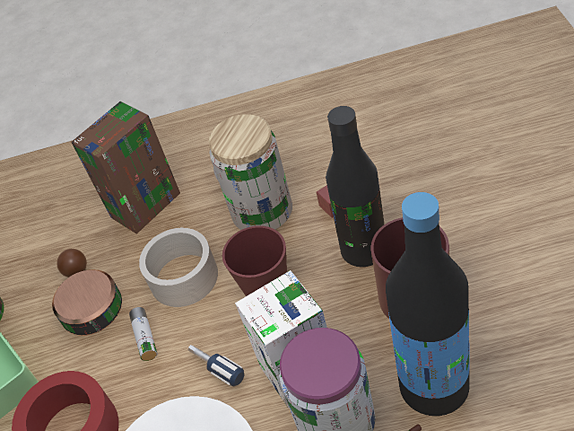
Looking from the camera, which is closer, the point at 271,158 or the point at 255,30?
the point at 271,158

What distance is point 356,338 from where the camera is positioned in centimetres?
93.6

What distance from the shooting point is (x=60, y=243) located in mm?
1123

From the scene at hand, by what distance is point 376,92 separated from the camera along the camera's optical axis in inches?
47.73

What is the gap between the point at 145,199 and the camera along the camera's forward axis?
1093 mm

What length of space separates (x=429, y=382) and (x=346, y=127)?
0.277 metres

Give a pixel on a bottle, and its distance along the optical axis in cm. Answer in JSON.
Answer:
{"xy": [352, 189], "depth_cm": 89.7}

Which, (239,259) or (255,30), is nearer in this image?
(239,259)

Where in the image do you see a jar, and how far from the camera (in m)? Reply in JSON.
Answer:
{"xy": [250, 171], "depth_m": 0.973}

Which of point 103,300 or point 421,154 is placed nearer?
point 103,300

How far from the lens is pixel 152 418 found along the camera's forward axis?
89.5 cm

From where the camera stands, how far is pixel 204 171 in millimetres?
1167

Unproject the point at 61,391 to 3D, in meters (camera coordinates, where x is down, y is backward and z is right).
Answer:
(0.207, -0.920, -0.265)

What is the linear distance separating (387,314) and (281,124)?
38.7 centimetres

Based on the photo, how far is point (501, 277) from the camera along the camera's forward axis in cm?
95.7

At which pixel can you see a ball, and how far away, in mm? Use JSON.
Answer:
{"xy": [71, 262], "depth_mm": 1048}

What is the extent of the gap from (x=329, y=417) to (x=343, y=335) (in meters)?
0.081

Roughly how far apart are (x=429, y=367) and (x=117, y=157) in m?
0.486

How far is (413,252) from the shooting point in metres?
0.686

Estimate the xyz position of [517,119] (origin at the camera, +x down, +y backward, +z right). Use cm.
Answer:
(-13.4, -112.2, 32.4)
